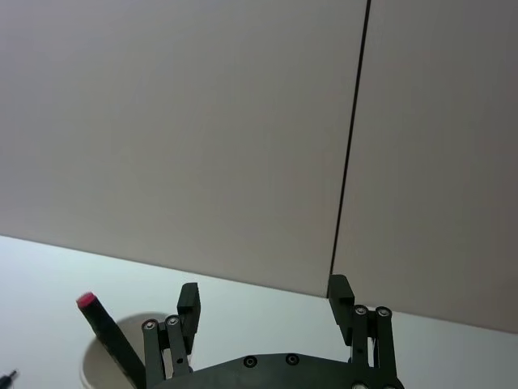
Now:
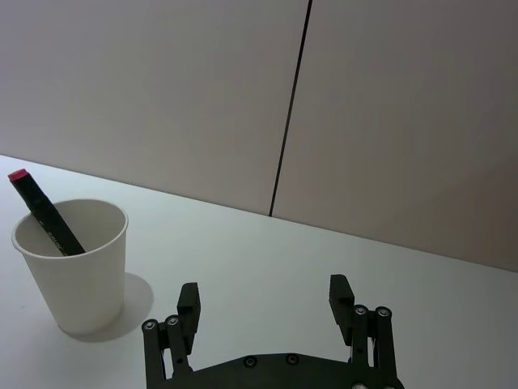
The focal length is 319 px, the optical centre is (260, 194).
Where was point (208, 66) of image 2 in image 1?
[255, 155]
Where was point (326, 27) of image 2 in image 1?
[372, 112]
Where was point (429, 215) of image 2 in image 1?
[506, 293]
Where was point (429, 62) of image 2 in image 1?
[486, 136]
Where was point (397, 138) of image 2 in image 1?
[459, 213]
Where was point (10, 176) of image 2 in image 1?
[78, 299]
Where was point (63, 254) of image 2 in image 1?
[124, 373]
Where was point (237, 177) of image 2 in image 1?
[287, 259]
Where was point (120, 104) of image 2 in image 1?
[170, 194]
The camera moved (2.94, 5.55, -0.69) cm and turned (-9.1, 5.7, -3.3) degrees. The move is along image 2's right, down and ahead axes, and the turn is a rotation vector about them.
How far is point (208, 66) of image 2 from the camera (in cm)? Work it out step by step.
Match in image 1: (255, 155)
Lens distortion: small
With the camera's turn undone = (255, 155) rotated by (9.1, -5.7, 3.3) degrees = (226, 100)
Parallax in y = 100 - 66 = 34 px
Pixels from centre = 100 - 194 = -94 px
Depth = (focal length * move down - pixels from centre * move ahead) / parallax = (319 * 5.55 - (-94) * (-0.69)) / 34 = (1770.45 - 64.86) / 34 = 1705.59 / 34 = 50.2 cm
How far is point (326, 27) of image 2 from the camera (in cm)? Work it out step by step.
Match in image 1: (372, 112)
Lens distortion: small
With the camera's turn undone = (372, 112) rotated by (9.1, -5.7, 3.3) degrees = (348, 65)
Parallax in y = 65 - 27 = 38 px
Pixels from centre = 65 - 194 = -129 px
Depth = (focal length * move down - pixels from centre * move ahead) / parallax = (319 * 5.55 - (-129) * (-0.69)) / 38 = (1770.45 - 89.01) / 38 = 1681.44 / 38 = 44.2 cm
